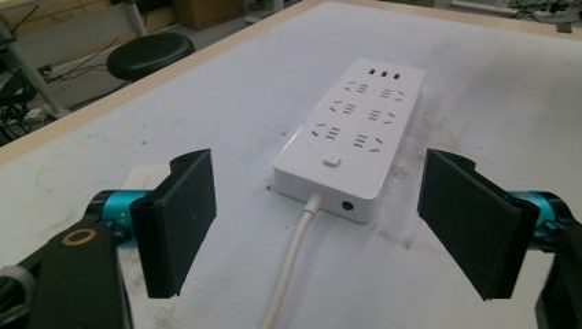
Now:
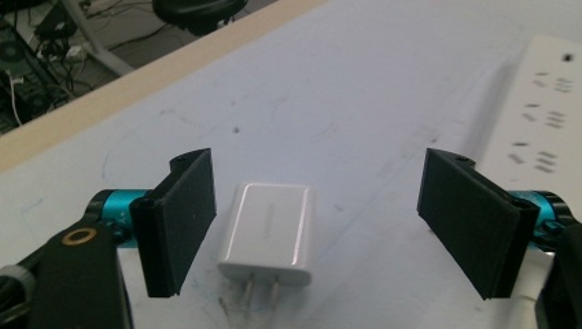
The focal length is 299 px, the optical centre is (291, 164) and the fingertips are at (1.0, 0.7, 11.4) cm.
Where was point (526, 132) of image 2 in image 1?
[327, 118]
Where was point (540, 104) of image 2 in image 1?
[341, 101]
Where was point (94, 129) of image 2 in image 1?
[32, 153]
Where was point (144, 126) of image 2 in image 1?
[73, 148]
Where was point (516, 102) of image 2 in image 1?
[327, 101]
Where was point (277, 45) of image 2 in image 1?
[186, 82]
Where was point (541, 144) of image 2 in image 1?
[334, 124]
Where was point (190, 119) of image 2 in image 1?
[109, 139]
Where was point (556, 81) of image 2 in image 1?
[358, 86]
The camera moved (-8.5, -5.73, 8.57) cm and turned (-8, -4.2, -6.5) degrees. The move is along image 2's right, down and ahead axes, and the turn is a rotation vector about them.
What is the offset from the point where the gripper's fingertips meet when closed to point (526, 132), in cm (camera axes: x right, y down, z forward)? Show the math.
Match in image 1: (327, 118)
Lens distortion: small
Without the rotation = (327, 118) rotated by (8, 4.2, 6.5) degrees = (359, 79)
Disparity in x = 359 - 526 = -167 px
Pixels from centre = 359 - 291 = 68 px
Depth = (focal length * move right - pixels from centre * move ahead) / disparity = (299 * (-8.5) - 68 * 8.57) / (-167) = (-2541.5 - 582.76) / (-167) = -3124.26 / (-167) = 18.7 cm
Right of the camera ~ 14.9 cm
Down from the camera ~ -2.1 cm
Offset = (right, down, depth) - fingertips = (14.9, -2.1, 18.7) - (1.0, 0.7, 11.4) = (13.9, -2.8, 7.3) cm
Between the fingers? no
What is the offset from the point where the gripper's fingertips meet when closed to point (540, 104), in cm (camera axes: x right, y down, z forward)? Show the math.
Match in image 1: (341, 101)
Lens distortion: small
Without the rotation = (341, 101) rotated by (8, 4.2, 6.5) degrees = (376, 62)
Disparity in x = 376 - 540 = -164 px
Pixels from centre = 376 - 291 = 85 px
Depth = (focal length * move right - pixels from centre * move ahead) / disparity = (299 * (-8.5) - 85 * 8.57) / (-164) = (-2541.5 - 728.45) / (-164) = -3269.95 / (-164) = 19.9 cm
Right of the camera ~ 16.8 cm
Down from the camera ~ -4.0 cm
Offset = (right, down, depth) - fingertips = (16.8, -4.0, 19.9) - (1.0, 0.7, 11.4) = (15.8, -4.7, 8.5) cm
Between the fingers? no
